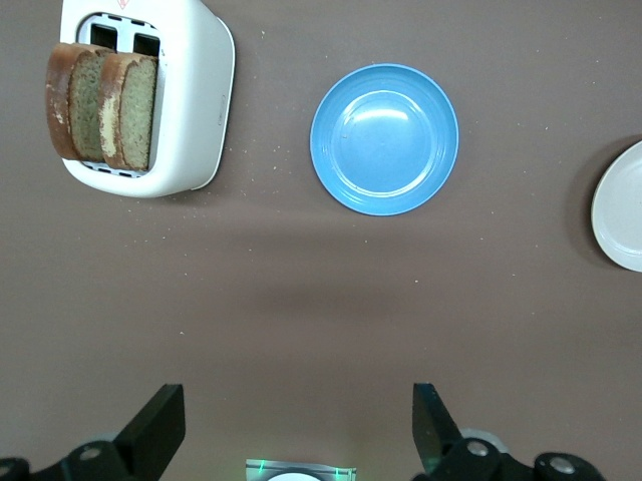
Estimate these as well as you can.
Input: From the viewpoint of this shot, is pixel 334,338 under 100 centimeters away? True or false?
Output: True.
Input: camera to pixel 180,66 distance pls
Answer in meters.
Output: 0.376 meters.
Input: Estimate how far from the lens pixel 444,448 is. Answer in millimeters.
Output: 112 millimeters.
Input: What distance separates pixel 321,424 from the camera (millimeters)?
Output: 658 millimeters.
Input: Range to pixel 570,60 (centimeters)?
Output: 51.1 centimeters.
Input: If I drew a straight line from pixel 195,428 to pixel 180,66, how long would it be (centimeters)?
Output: 57.6 centimeters.
